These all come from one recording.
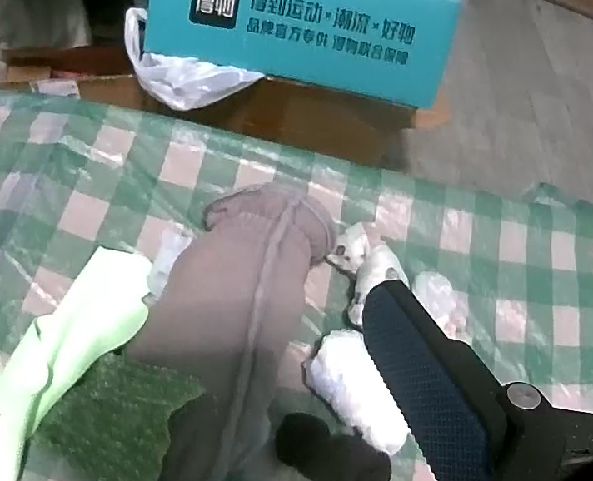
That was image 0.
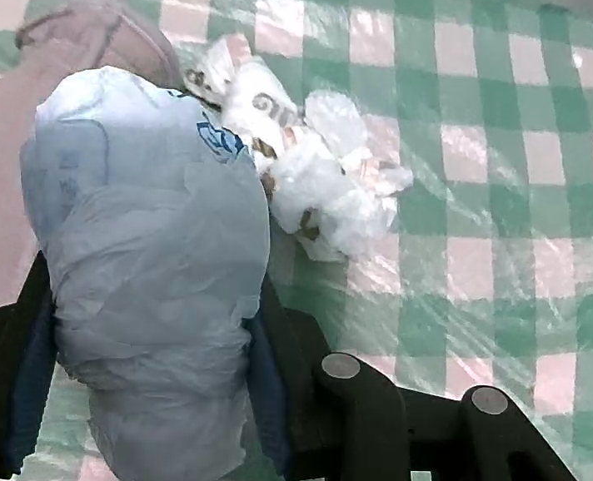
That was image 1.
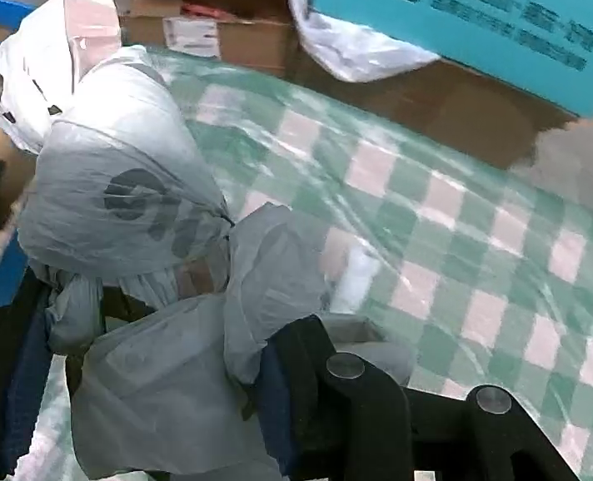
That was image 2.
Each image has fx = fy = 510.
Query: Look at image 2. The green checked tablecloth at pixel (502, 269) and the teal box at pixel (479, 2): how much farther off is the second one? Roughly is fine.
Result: 7 centimetres, approximately.
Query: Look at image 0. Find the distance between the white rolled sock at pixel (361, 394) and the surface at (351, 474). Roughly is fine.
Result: The distance is about 5 centimetres.
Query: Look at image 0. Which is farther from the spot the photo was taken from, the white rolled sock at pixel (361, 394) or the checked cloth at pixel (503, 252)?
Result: The farther one is the checked cloth.
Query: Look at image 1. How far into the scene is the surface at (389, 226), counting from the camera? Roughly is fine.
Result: Estimated at 28 centimetres.
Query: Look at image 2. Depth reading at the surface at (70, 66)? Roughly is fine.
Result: That's 10 centimetres.
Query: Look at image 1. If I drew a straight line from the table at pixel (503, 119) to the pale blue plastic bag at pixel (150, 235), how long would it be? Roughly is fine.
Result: Close to 28 centimetres.
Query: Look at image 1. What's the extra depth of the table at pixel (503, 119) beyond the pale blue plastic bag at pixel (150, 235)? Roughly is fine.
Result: Around 22 centimetres deeper.
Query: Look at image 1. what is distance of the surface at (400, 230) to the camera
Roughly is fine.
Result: About 29 centimetres from the camera.
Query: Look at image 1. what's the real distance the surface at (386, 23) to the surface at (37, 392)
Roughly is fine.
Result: Best guess: 30 centimetres.
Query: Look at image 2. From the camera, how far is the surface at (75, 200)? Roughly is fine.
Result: I'd say 9 centimetres.
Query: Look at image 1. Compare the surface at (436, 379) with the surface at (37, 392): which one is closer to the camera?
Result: The surface at (37, 392) is the nearer one.
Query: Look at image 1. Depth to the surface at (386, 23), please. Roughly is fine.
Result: Somewhere near 30 centimetres.
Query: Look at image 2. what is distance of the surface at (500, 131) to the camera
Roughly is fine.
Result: The surface at (500, 131) sits about 60 centimetres away.
